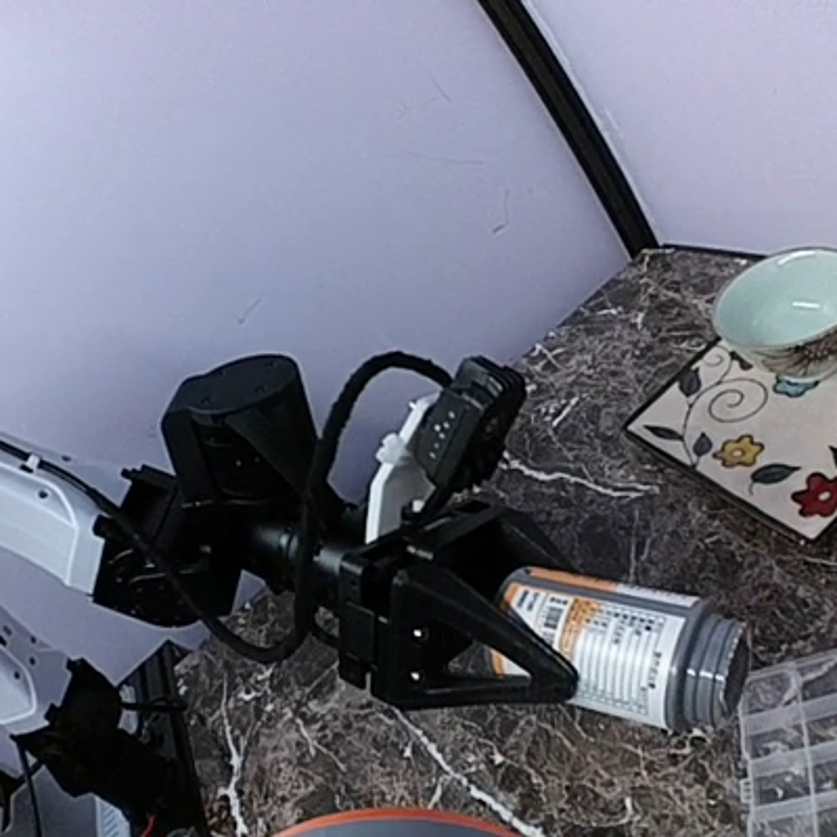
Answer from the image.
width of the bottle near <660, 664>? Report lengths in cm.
5.1cm

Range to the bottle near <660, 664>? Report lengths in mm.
243mm

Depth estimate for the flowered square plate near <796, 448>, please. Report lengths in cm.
42.3cm

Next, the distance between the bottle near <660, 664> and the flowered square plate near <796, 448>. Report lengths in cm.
26.6cm

